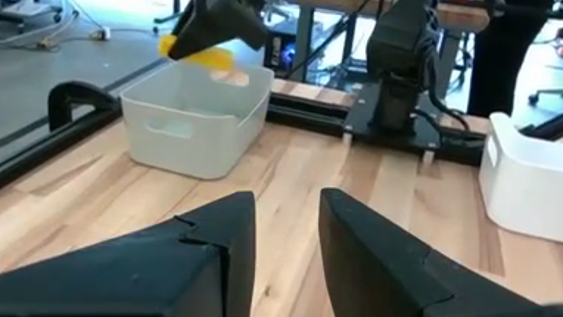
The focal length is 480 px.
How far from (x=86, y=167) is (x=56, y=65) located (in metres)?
3.108

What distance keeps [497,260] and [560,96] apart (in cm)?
342.5

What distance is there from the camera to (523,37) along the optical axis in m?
1.896

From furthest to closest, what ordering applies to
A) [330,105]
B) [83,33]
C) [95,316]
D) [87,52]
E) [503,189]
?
1. [83,33]
2. [87,52]
3. [330,105]
4. [503,189]
5. [95,316]

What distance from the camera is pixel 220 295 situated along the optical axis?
0.063 meters

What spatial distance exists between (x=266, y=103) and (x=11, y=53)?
346.9 centimetres

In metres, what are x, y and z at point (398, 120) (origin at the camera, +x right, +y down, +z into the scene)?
(0.155, -0.052, 0.653)

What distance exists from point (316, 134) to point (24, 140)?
205.7cm

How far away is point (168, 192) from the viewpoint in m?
0.507

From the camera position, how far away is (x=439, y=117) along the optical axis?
0.713m

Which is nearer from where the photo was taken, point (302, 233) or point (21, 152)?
point (302, 233)

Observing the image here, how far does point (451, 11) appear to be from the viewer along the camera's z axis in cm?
181.1

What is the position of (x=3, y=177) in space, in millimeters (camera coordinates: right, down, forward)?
(-291, 21, 478)

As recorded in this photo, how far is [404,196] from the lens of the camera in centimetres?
55.5

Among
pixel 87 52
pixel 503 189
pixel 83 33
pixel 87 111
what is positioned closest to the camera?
pixel 503 189

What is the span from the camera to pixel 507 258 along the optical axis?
476 mm

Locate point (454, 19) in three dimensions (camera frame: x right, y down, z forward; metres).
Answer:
(0.643, -0.519, 1.805)

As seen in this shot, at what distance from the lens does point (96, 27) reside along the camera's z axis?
397.3 centimetres

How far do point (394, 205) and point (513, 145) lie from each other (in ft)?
0.471

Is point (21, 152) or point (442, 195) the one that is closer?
point (21, 152)

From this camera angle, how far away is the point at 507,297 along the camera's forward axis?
0.065m

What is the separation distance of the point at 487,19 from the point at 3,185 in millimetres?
1760

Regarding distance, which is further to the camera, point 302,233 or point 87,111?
point 87,111
